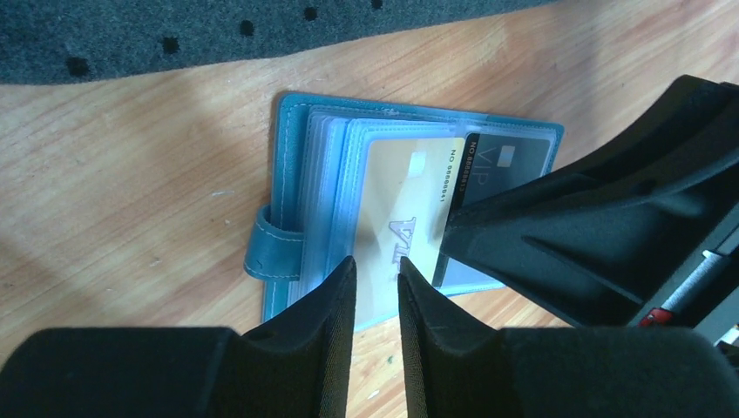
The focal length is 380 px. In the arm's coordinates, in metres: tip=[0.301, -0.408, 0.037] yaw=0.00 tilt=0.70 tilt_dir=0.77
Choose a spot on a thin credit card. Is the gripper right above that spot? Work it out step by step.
Thin credit card: at (411, 170)
Spot straight below the gripper: (366, 252)
Offset right in the image: about 0.021 m
Offset up in the image: about 0.032 m
Image right, in the arm's axes = (cos(yaw), sin(yaw)) = (cos(0.00), sin(0.00)) = (1.000, 0.000)
Image up, in the arm's axes = (-sin(yaw), cos(yaw)) = (0.000, 1.000)
Move = offset right * image right + offset up * image up = 0.021 * (1.000, 0.000) + 0.032 * (0.000, 1.000) = (0.021, 0.032) m
Target = tip + move = (0.301, -0.408) + (0.021, 0.032) = (0.322, -0.376) m
Distance to move = sqrt(0.021^2 + 0.032^2) = 0.038 m
Lined up (within 0.02 m)? 0.038 >= 0.02, so no
